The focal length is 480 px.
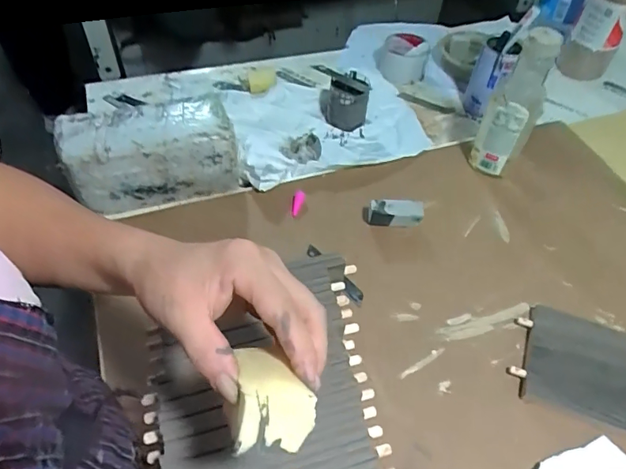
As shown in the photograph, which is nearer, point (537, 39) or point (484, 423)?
point (484, 423)

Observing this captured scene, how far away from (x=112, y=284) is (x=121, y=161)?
0.296 meters

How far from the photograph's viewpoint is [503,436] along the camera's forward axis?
478 millimetres

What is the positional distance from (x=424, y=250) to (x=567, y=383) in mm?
212

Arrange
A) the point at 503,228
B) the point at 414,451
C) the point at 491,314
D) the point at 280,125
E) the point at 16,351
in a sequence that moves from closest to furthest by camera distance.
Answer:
the point at 16,351 → the point at 414,451 → the point at 491,314 → the point at 503,228 → the point at 280,125

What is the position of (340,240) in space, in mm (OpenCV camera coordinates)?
(36, 8, 628)

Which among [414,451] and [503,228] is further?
[503,228]

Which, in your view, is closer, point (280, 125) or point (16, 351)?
point (16, 351)

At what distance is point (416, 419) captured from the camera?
1.583ft

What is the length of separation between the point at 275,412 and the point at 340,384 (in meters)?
0.151

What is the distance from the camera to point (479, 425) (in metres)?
0.485

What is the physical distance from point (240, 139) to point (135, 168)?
0.571 ft

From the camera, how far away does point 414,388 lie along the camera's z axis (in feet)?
1.637

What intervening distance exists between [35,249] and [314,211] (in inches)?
14.31

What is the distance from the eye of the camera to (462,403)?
1.639 feet

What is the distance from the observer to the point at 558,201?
72.9cm

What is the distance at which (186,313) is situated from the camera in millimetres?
266

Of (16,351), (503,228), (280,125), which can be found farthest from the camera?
(280,125)

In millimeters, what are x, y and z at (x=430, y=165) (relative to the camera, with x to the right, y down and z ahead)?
(174, -102, 713)

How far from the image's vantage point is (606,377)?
502 mm

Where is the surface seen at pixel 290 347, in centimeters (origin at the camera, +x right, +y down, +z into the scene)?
(-1.2, 6.1, 26.2)

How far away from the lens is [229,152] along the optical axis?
2.086ft

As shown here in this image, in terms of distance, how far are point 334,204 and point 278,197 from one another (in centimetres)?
8.0
